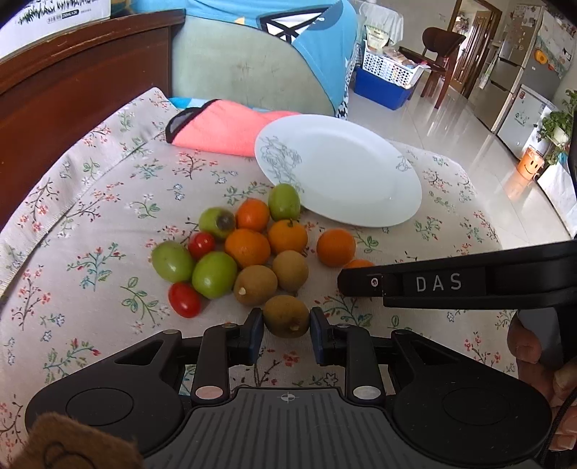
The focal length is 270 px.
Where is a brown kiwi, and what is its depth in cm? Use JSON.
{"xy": [285, 315], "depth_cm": 13.9}
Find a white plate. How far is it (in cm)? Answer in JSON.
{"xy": [349, 176], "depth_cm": 29.9}
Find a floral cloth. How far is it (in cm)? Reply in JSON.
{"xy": [83, 290], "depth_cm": 16.4}
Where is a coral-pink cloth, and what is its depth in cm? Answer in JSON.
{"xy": [227, 127], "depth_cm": 29.9}
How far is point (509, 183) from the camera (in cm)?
135.9
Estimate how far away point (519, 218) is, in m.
1.090
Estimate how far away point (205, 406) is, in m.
0.055
